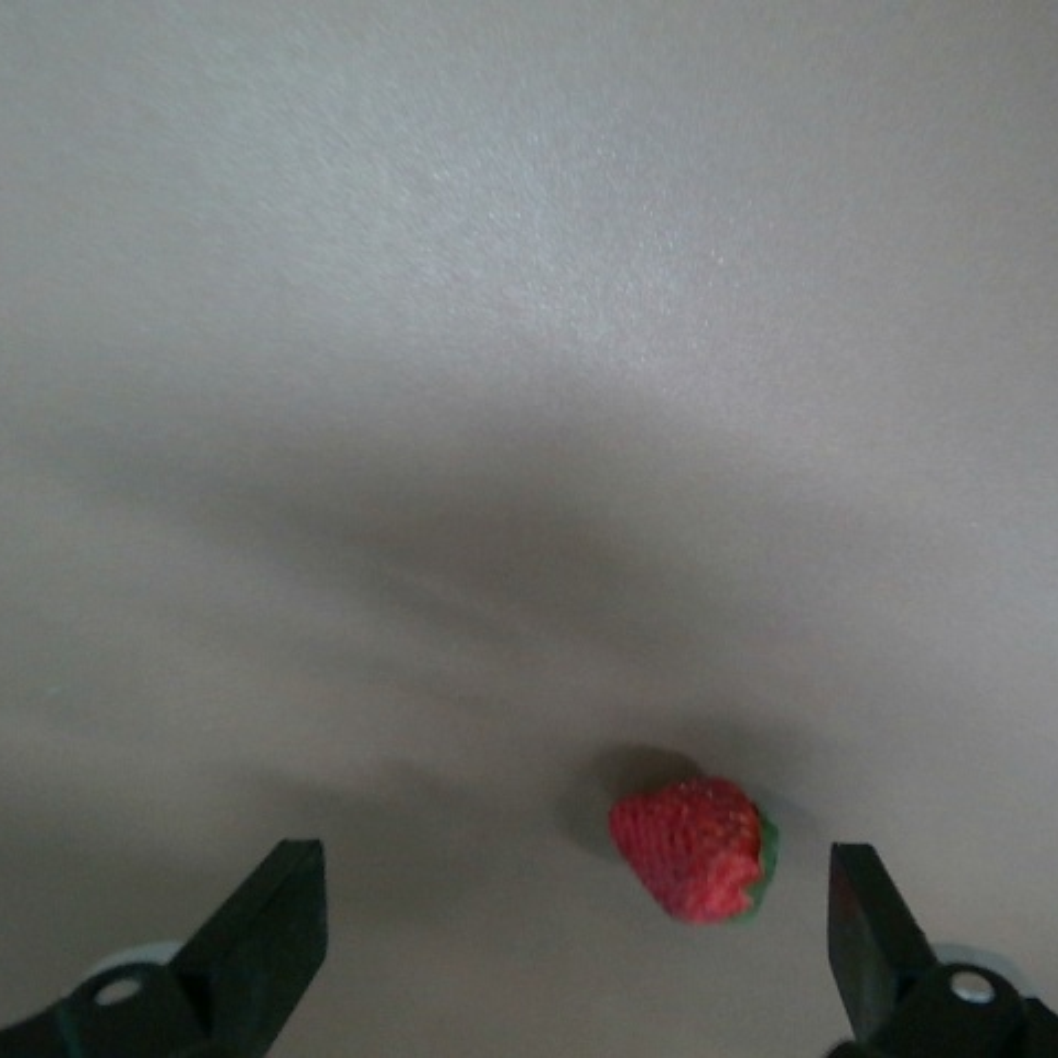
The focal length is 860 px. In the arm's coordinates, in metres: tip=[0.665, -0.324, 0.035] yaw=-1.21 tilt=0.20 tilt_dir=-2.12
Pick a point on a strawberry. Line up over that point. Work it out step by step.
Strawberry: at (697, 843)
Spot straight below the gripper: (567, 757)
Error right in the image ≈ 0.026 m
Error up in the image ≈ -0.010 m
Image right, in the arm's axes = (cos(yaw), sin(yaw)) = (cos(-1.21), sin(-1.21)) = (0.353, -0.936)
Image up, in the arm's axes = (-sin(yaw), cos(yaw)) = (0.936, 0.353)
Move = error right × image right + error up × image up = 0.026 × (0.353, -0.936) + (-0.010) × (0.936, 0.353) = (0.000, -0.028) m
New position = tip + move = (0.665, -0.324) + (0.000, -0.028) = (0.665, -0.352) m
Distance to move = √(0.000² + (-0.028)²) = 0.028 m
Lined up before moving (within 0.02 m)? 0.028 ≥ 0.02, so no
